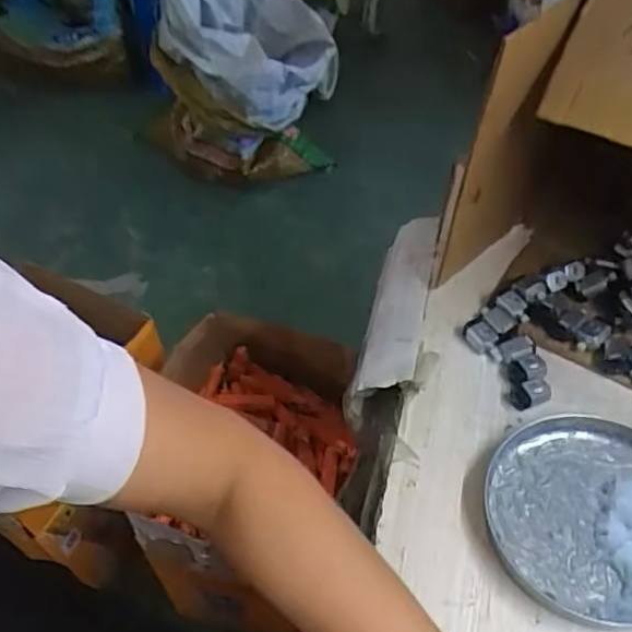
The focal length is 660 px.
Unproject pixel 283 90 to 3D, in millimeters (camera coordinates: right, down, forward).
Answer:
(-70, -493, 1537)

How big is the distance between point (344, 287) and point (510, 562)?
1.28 meters

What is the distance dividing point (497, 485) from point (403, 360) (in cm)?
12.1

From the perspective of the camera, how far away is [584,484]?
43.9cm

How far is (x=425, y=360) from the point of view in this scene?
504 mm

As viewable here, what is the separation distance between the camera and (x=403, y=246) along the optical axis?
23.76 inches

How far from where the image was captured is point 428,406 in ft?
1.58

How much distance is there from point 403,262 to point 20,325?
393 mm

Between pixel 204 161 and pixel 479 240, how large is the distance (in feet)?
4.48

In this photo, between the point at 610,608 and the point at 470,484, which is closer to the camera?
the point at 610,608

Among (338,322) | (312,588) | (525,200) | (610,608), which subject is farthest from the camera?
(338,322)

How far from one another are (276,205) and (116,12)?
871 mm

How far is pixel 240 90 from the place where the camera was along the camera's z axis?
151.1 centimetres

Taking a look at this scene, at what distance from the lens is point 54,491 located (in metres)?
0.26

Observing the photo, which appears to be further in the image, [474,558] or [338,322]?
[338,322]

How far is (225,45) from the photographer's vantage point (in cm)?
147.0

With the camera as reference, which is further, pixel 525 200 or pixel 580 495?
pixel 525 200

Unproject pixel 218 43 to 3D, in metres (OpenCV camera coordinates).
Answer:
(-0.202, -0.567, 1.479)

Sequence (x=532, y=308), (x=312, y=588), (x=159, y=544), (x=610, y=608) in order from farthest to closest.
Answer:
(x=159, y=544) > (x=532, y=308) > (x=610, y=608) > (x=312, y=588)

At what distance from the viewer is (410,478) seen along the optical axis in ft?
1.46

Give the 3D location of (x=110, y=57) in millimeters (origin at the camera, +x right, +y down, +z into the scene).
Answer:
(-591, -739, 2039)

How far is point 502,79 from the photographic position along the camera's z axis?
1.389 feet

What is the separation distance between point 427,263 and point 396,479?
221 mm
